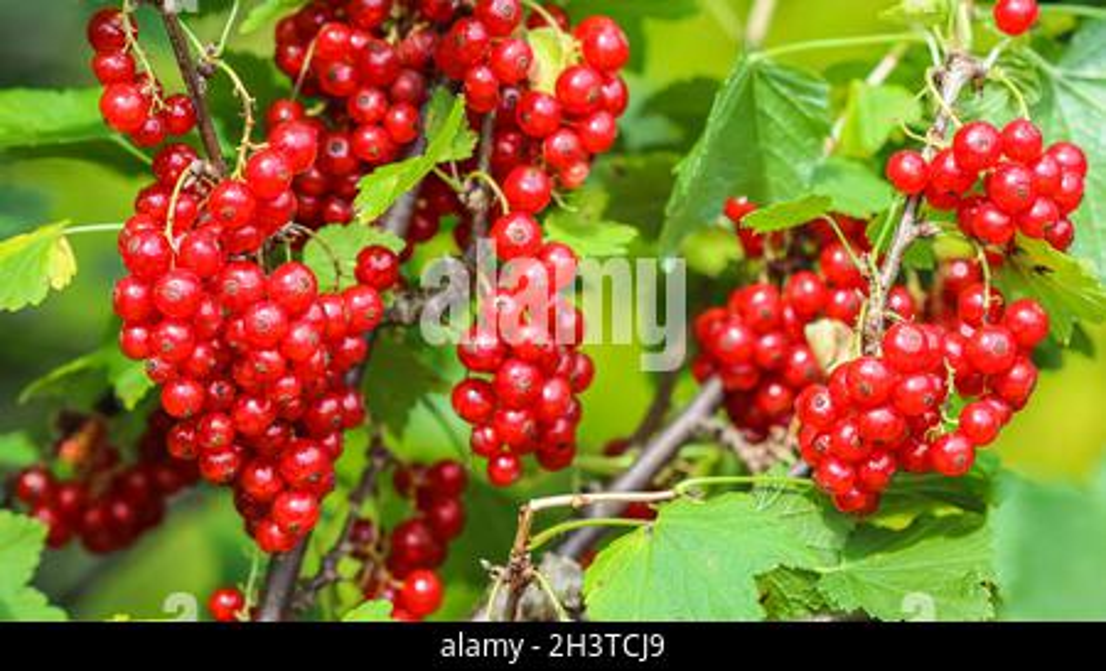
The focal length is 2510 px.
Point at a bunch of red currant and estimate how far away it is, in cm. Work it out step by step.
Pixel: (917, 399)
Edge pixels: (814, 470), (1045, 313)
Apparent size = sqrt((1045 - 814)**2 + (470 - 313)**2) = 279 px
Real size ~ 5.9 cm
Distance from the camera = focal length * real size / apparent size = 2510 * 5.9 / 279 = 53.1 cm
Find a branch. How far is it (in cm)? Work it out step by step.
Pixel: (910, 212)
Edge pixels: (866, 350), (964, 55)
Apparent size = sqrt((964 - 866)**2 + (350 - 55)**2) = 311 px
Real size ~ 6.8 cm
Distance from the camera = focal length * real size / apparent size = 2510 * 6.8 / 311 = 54.9 cm
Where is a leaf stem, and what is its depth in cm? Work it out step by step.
Pixel: (841, 43)
Edge pixels: (753, 55), (920, 35)
Apparent size = sqrt((920 - 753)**2 + (55 - 35)**2) = 168 px
Real size ~ 4.0 cm
Distance from the camera = focal length * real size / apparent size = 2510 * 4.0 / 168 = 59.8 cm
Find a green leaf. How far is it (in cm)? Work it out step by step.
Pixel: (709, 556)
Edge pixels: (586, 596), (841, 517)
Apparent size = sqrt((841 - 586)**2 + (596 - 517)**2) = 267 px
Real size ~ 5.6 cm
Distance from the camera = focal length * real size / apparent size = 2510 * 5.6 / 267 = 52.6 cm
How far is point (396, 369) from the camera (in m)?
0.613
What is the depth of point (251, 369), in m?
0.517
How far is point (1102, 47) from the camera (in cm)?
61.1
